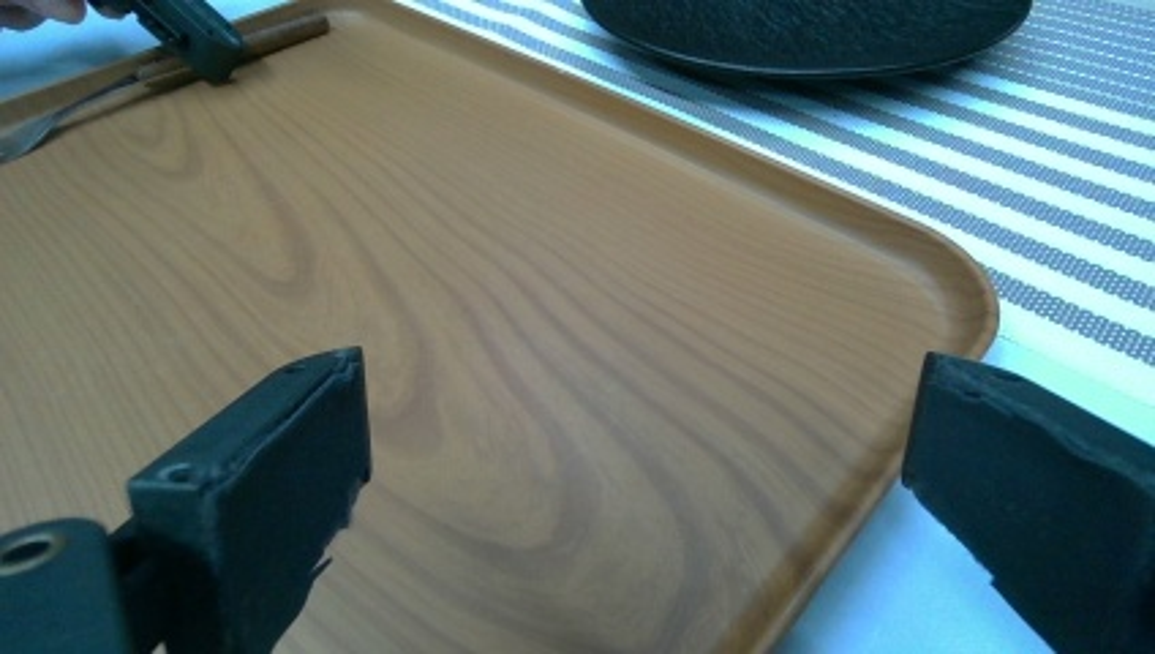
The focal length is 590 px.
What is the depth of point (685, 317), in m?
0.174
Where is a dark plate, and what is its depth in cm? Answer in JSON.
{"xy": [736, 36], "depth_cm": 28.5}
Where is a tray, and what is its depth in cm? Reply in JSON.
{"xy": [646, 320], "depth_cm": 17.5}
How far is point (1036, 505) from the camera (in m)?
0.070
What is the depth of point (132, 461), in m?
0.154
